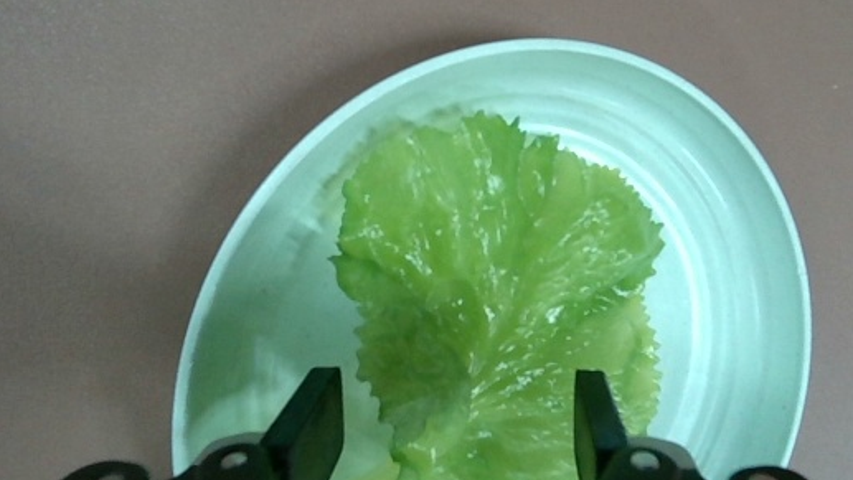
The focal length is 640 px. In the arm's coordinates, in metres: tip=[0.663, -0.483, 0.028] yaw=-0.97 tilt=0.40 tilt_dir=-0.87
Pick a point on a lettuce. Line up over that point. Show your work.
Lettuce: at (494, 291)
Going straight down, the gripper lands at: (456, 423)
Offset right in the image ≈ 0.009 m
Offset up in the image ≈ 0.035 m
Image right, in the arm's axes = (cos(yaw), sin(yaw)) = (cos(-0.97), sin(-0.97)) = (0.565, -0.825)
Image up, in the arm's axes = (-sin(yaw), cos(yaw)) = (0.825, 0.565)
Move = offset right × image right + offset up × image up = 0.009 × (0.565, -0.825) + 0.035 × (0.825, 0.565) = (0.034, 0.012) m
Target = tip + move = (0.663, -0.483) + (0.034, 0.012) = (0.697, -0.471) m
Distance to move = √(0.034² + 0.012²) = 0.036 m
Lined up before moving (within 0.02 m)? 0.036 ≥ 0.02, so no
